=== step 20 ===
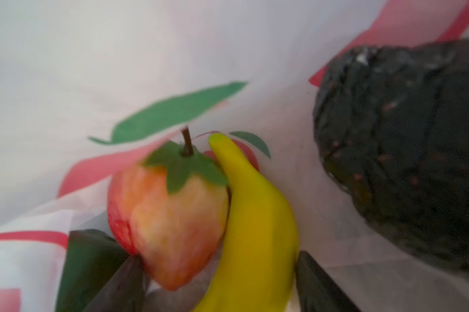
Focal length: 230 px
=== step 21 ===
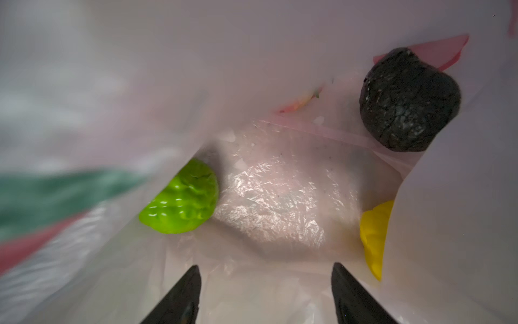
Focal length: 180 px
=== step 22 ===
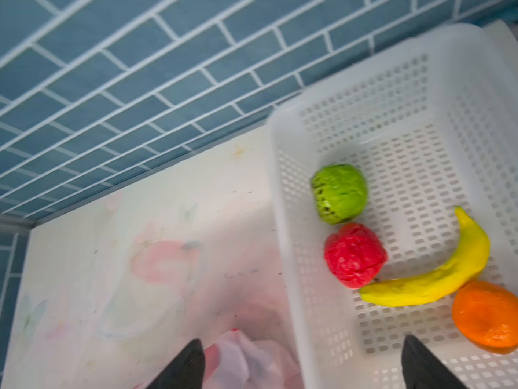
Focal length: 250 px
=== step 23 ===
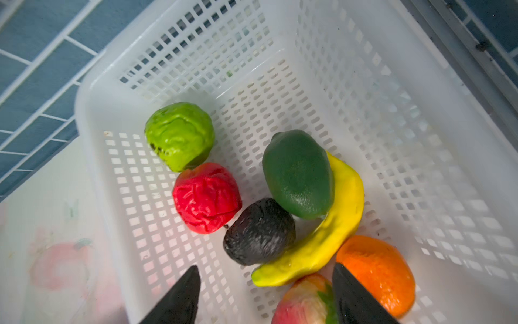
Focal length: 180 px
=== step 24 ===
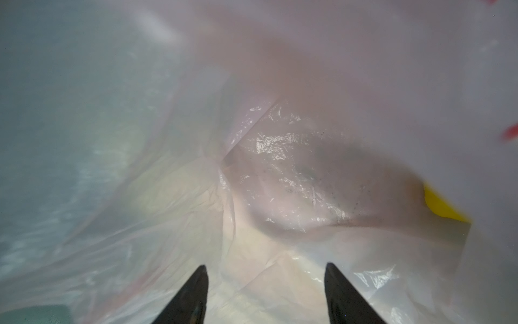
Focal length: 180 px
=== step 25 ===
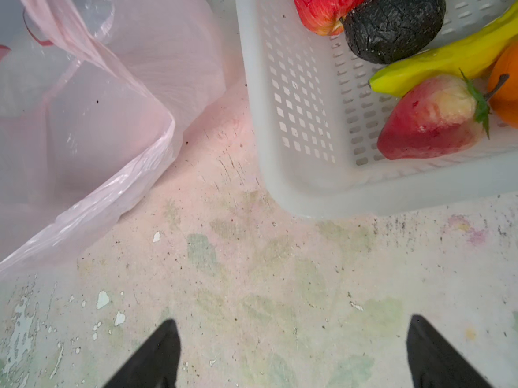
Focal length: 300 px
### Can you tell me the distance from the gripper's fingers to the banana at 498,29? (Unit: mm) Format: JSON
{"value_mm": 243}

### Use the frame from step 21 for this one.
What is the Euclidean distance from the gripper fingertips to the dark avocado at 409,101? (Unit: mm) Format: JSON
{"value_mm": 147}

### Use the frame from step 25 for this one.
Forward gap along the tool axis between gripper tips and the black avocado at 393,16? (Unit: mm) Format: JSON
{"value_mm": 186}

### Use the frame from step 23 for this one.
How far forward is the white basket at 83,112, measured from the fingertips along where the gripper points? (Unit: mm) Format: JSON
{"value_mm": 123}

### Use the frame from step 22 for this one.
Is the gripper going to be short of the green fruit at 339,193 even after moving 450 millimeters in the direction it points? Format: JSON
{"value": false}

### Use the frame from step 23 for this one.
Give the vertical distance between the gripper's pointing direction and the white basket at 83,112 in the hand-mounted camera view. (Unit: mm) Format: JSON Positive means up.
{"up_mm": 52}

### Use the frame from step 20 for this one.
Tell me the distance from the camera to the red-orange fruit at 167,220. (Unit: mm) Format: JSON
{"value_mm": 90}

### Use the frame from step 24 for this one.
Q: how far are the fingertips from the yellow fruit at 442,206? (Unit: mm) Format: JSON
{"value_mm": 232}

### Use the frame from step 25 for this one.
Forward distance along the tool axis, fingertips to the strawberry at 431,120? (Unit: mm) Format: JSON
{"value_mm": 125}

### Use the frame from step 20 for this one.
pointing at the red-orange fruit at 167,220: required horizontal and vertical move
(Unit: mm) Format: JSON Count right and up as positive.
{"right_mm": -18, "up_mm": 18}

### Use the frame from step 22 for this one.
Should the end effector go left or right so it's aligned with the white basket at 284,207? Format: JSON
{"value": "left"}

